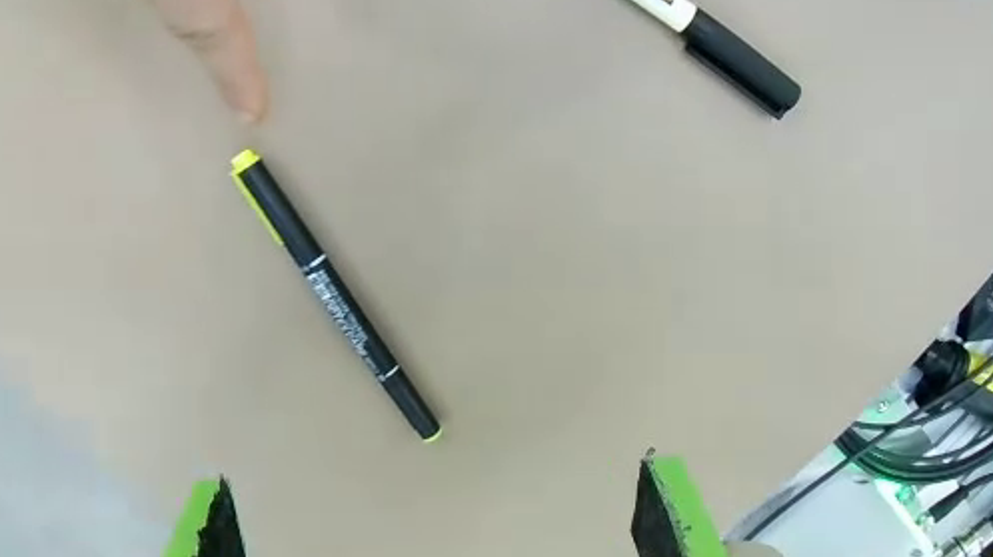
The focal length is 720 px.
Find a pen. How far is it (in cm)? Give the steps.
Pixel: (338, 298)
Opposite edges: (238, 155), (430, 440)
Size in the image = √((430 − 238)² + (440 − 155)²) = 344 px
Real size ≈ 13.3 cm
Depth = focal length × real size / size in the image = 720 × 13.3 / 344 = 27.8 cm
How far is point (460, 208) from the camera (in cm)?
26.3
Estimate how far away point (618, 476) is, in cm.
29.2
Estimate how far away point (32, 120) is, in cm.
26.3
